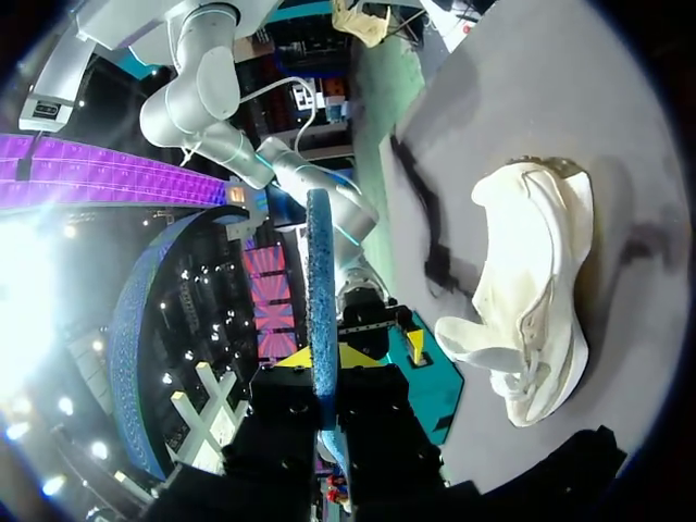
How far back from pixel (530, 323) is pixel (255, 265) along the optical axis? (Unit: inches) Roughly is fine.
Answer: about 267 in
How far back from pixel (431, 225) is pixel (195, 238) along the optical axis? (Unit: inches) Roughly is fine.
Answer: about 188 in
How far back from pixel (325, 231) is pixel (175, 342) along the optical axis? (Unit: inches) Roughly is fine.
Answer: about 161 in
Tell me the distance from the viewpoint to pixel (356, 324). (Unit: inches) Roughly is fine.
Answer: about 13 in
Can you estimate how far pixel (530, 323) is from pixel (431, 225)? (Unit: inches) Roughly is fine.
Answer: about 17 in
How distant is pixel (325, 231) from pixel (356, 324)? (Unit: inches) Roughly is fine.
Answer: about 11 in
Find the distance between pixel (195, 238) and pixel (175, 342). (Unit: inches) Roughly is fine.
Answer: about 108 in
